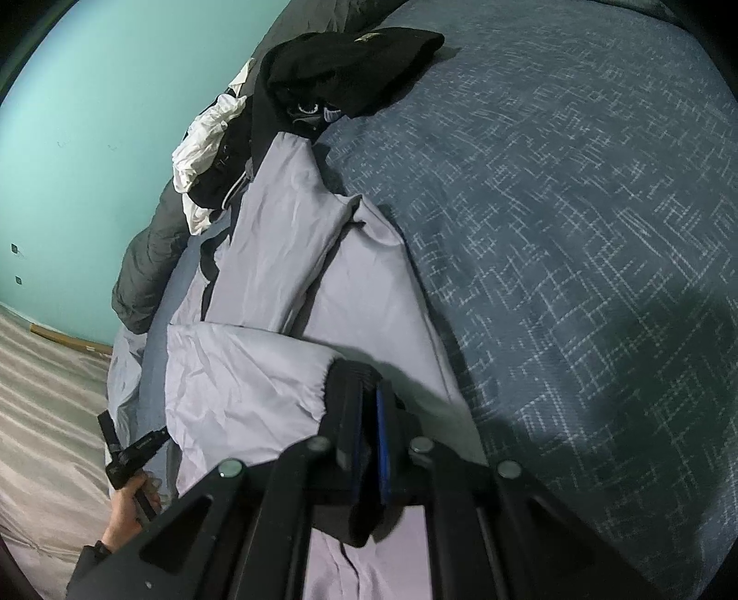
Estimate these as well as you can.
Q: What's the distance to the surface at (204, 145) from the camera position?
(A) 521 millimetres
(B) 1002 millimetres
(C) 270 millimetres
(D) 141 millimetres
A: A
Q: What's the difference between how far the surface at (432, 415) is and how far the surface at (223, 483) is from the camera?
(A) 62 millimetres
(B) 97 millimetres
(C) 153 millimetres
(D) 39 millimetres
A: A
Q: Could you figure out which of the surface at (426, 98) and the surface at (460, 443) is farther away?
(A) the surface at (426, 98)
(B) the surface at (460, 443)
A: A
Q: Which has the lower depth value, the surface at (400, 180) or the surface at (385, 313)?
(A) the surface at (385, 313)
(B) the surface at (400, 180)
A: A
Q: How far does the surface at (426, 98) sit from the surface at (400, 180)?
(A) 25 millimetres
(B) 54 millimetres
(C) 114 millimetres
(D) 12 millimetres
A: C
